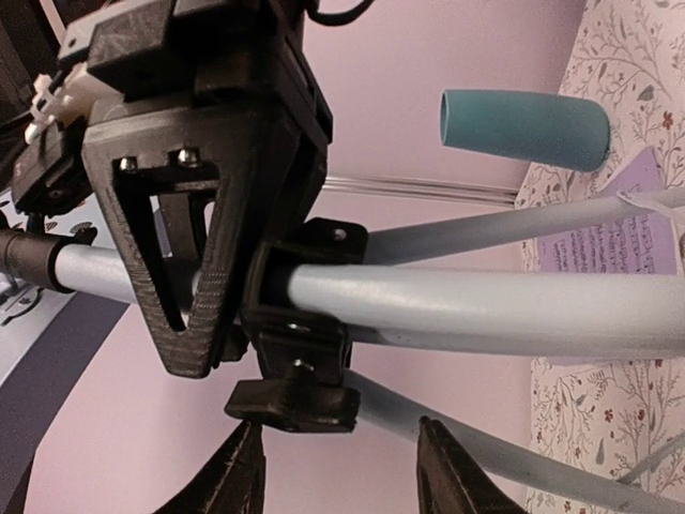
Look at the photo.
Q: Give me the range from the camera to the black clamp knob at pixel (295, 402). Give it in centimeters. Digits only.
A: 7.8
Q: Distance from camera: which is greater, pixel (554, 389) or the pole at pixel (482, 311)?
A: pixel (554, 389)
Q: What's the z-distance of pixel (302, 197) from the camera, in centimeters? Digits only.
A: 12.7
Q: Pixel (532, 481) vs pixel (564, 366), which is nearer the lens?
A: pixel (532, 481)
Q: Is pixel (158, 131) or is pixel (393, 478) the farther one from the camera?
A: pixel (393, 478)
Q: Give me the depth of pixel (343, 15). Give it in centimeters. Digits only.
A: 11.0
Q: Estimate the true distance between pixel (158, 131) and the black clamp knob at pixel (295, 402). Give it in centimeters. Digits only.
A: 7.6
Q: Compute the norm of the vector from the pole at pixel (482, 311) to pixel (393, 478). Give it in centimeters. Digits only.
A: 56.5
